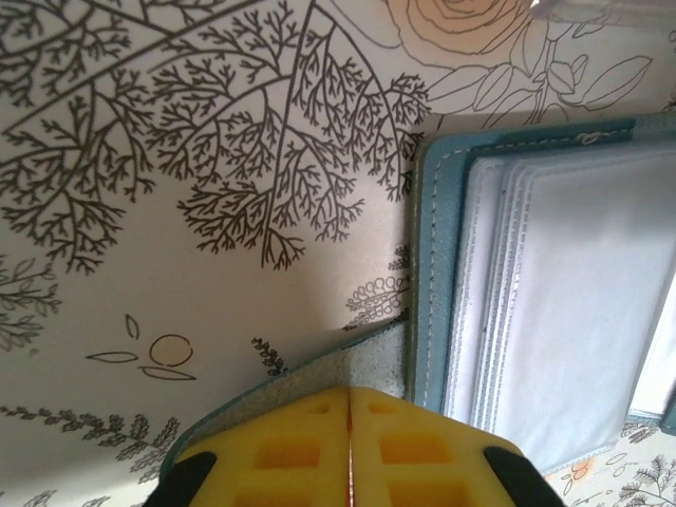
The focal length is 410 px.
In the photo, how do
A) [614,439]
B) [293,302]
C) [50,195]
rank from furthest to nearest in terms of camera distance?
1. [614,439]
2. [293,302]
3. [50,195]

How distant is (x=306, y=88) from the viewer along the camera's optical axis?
0.068 metres

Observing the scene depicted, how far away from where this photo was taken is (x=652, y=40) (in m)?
0.091

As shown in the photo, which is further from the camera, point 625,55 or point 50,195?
point 625,55

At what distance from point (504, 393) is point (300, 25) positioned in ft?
0.303

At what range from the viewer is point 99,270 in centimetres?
6.7

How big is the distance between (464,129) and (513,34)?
0.064 ft

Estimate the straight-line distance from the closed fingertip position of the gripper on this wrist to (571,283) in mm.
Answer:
59

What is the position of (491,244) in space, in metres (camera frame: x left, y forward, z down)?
(-0.031, 0.084, -0.002)

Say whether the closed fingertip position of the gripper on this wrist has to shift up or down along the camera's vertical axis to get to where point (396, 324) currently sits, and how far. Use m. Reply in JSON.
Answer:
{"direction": "up", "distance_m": 0.018}

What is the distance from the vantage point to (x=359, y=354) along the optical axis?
0.092 metres

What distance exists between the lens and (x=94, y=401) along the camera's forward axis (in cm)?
7.5

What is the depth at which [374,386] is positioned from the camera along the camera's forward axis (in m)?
0.097

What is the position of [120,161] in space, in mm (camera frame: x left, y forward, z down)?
(33, 62, -14)

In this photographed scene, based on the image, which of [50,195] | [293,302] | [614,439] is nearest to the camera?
[50,195]

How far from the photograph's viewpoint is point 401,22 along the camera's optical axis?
7.0 cm

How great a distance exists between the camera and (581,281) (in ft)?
0.315

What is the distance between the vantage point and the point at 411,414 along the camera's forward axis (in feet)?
0.248

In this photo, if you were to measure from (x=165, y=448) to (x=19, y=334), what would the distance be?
36 mm

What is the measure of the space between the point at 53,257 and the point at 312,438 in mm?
51

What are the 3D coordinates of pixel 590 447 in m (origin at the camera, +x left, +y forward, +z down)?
(-0.077, 0.125, 0.060)

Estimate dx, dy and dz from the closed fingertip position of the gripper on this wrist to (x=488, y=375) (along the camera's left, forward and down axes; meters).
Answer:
(-0.033, 0.004, -0.005)

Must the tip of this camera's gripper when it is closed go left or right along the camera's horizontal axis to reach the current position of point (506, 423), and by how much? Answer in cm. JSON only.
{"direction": "right", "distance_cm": 4.1}

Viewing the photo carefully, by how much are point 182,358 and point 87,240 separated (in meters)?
0.028

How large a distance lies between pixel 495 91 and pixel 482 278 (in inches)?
1.50

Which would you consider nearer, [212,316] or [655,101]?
[212,316]

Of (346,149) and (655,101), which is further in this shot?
(655,101)
